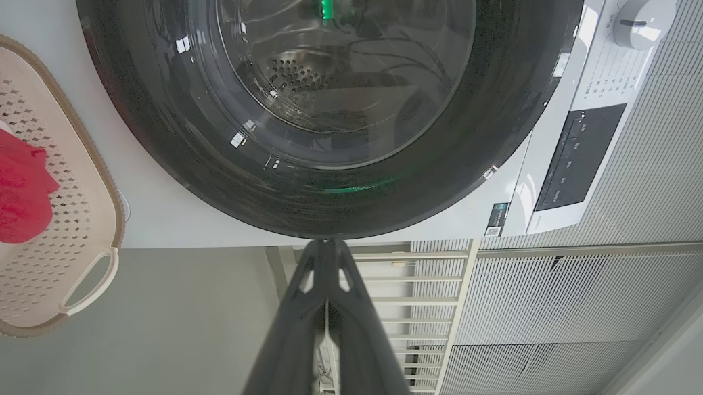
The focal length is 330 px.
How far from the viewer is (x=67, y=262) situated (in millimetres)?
453

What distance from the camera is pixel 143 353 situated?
730 mm

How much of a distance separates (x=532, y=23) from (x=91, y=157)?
1.848 ft

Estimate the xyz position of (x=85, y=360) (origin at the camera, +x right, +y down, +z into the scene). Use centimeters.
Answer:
(-50.0, 30.8, 55.2)

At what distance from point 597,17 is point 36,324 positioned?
89.7cm

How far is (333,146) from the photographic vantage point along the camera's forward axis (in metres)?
0.492

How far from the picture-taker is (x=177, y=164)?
1.357ft

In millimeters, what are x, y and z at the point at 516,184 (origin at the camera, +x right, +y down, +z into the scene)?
(301, -24, 630)

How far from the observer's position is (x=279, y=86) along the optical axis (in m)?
0.463

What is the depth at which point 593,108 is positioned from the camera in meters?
0.595

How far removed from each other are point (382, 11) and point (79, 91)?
0.407m

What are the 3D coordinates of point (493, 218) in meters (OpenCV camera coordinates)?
(0.271, 0.042, 0.654)

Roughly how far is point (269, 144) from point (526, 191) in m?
0.480

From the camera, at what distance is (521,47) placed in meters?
0.363

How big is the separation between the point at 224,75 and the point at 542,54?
14.57 inches

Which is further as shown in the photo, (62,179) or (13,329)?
(62,179)

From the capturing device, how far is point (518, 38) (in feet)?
1.185

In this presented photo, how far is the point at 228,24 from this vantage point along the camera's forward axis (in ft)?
1.317

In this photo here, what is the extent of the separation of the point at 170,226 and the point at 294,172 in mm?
219
